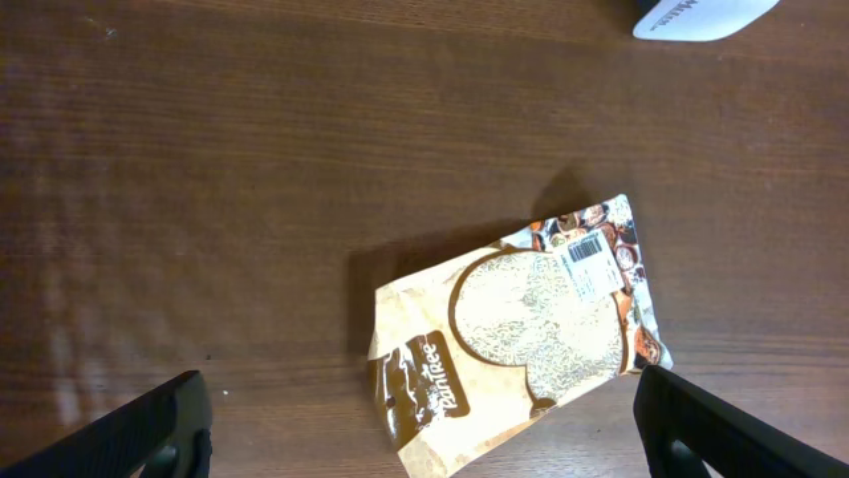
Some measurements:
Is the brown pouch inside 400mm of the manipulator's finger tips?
Yes.

